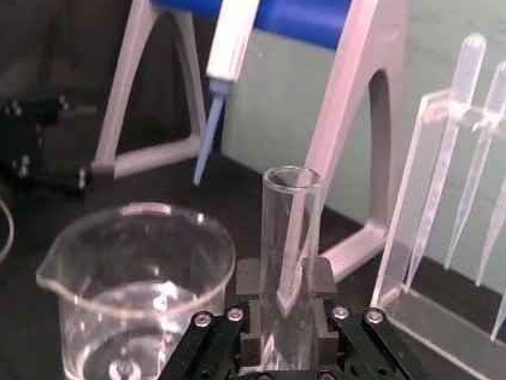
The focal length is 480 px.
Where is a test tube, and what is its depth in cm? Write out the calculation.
Position in the image: (292, 190)
Endpoints: (261, 267), (314, 269)
Apparent size = sqrt((314 - 261)^2 + (269 - 267)^2) = 53 px
Real size ≈ 1.6 cm
Depth = focal length * real size / apparent size = 480 * 1.6 / 53 = 14.5 cm
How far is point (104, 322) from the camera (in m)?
0.21
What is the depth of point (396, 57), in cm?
37.2
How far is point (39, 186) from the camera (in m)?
0.36
